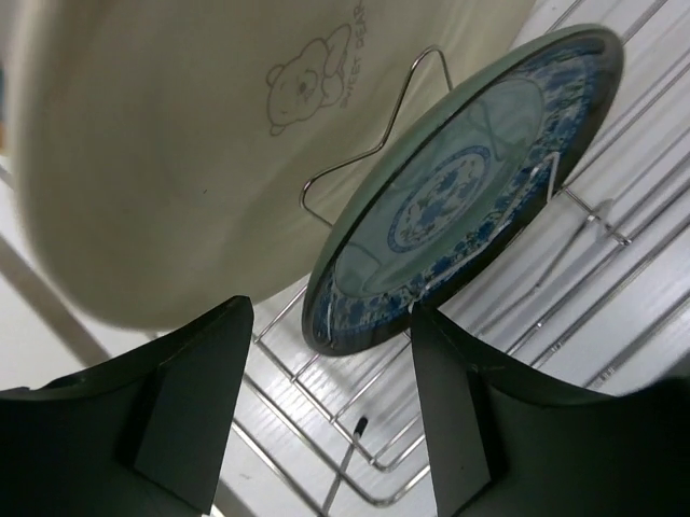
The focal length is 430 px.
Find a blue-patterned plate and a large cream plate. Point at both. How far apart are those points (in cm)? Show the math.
Blue-patterned plate: at (453, 205), depth ≈ 17.7 cm
Large cream plate: at (216, 140), depth ≈ 12.7 cm
Offset in the image plane ≈ 8.5 cm
Depth offset = 17.7 - 12.7 = 5.0 cm
Distance = √(offset in the image plane² + depth offset²) = √(8.5² + 5.0²) = 9.9 cm
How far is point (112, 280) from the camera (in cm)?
11.4
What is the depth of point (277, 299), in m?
0.258
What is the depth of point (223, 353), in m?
0.123
